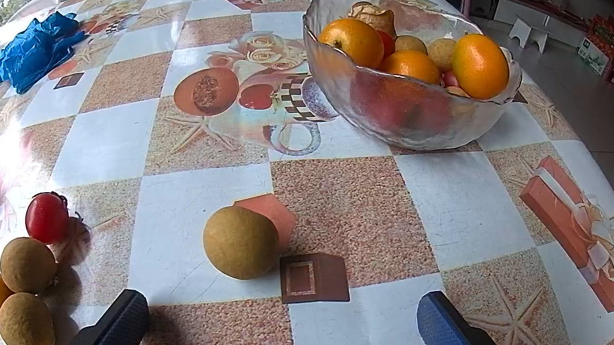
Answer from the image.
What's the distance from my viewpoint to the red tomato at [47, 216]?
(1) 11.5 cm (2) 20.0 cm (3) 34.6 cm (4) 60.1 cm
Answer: 1
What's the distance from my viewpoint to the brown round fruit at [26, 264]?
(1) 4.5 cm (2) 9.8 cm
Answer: 2
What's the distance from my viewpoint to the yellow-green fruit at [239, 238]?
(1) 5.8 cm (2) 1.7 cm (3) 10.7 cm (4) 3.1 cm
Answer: 3
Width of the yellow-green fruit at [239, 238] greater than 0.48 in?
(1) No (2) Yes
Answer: 2
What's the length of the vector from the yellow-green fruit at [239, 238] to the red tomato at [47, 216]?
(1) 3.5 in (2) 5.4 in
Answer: 1
